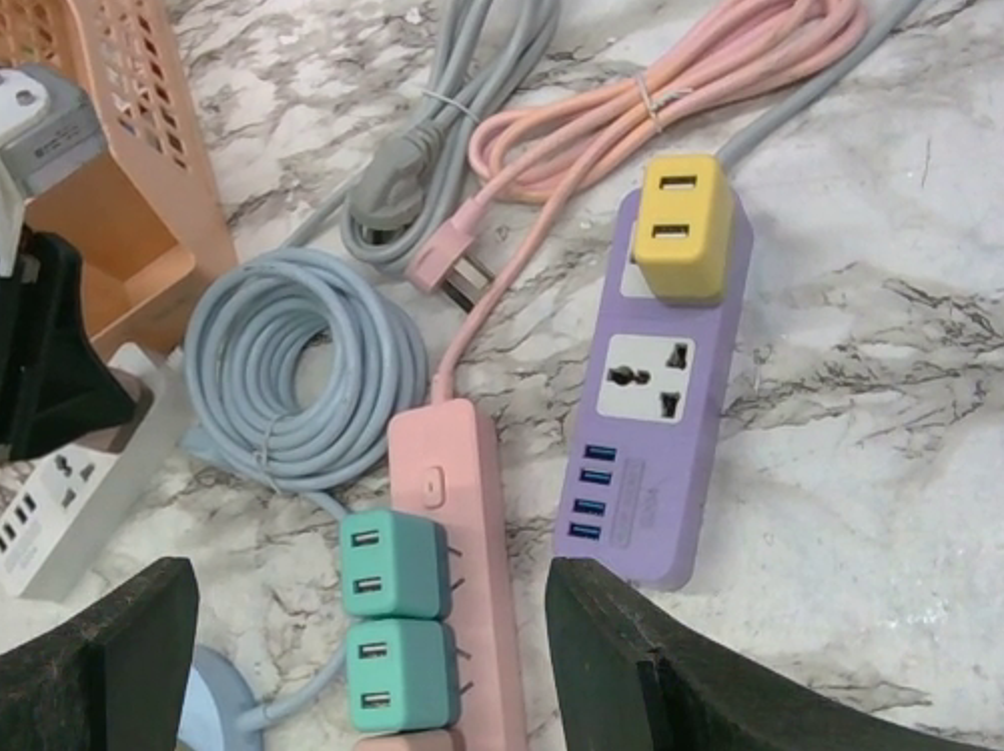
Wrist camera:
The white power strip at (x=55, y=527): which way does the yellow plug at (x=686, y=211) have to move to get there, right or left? left
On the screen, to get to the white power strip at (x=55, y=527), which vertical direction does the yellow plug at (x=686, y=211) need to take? down
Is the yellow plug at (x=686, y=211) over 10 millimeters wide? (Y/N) Y.
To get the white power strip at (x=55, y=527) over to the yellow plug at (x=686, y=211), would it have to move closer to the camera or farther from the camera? closer
